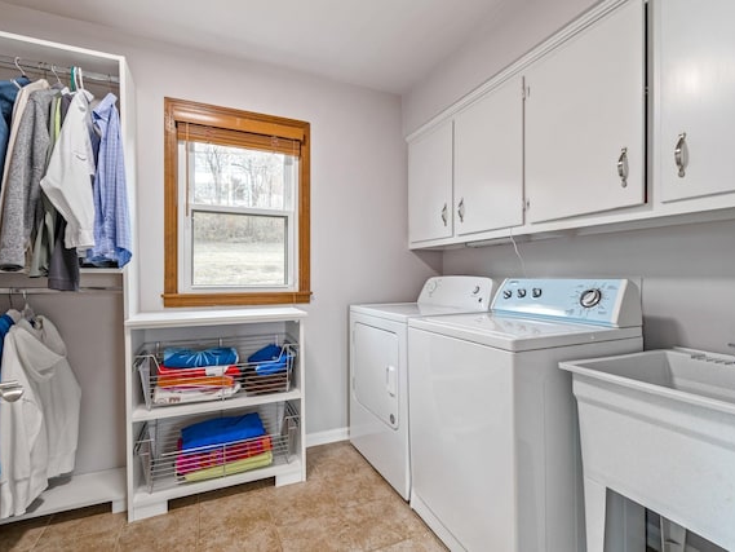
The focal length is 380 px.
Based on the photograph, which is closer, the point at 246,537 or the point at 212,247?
the point at 246,537

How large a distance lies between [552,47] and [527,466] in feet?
5.41

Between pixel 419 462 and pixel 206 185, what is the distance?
1.99 metres

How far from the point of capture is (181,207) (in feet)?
7.49

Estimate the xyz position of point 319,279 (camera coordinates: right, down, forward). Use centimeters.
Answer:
(-32, 3, 254)

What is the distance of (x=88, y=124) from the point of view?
5.60 feet

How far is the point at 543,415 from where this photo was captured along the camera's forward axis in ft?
4.03

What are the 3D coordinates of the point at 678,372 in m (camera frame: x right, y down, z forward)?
(1.11, 0.34, 1.30)

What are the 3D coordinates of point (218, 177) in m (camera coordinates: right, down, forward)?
(-0.93, -0.62, 2.40)

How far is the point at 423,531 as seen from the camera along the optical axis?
1.65m

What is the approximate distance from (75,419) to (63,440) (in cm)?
10

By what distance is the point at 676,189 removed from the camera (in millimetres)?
1172

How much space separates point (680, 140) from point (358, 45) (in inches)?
67.9

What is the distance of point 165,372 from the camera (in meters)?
1.88

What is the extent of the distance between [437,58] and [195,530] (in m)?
2.81

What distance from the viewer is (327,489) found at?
1.99m

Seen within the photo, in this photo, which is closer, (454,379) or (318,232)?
(454,379)

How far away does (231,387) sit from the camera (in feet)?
6.49

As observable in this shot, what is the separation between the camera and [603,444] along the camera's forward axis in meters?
1.12

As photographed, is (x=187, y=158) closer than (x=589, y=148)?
No

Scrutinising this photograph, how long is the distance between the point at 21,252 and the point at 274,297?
1.22 meters
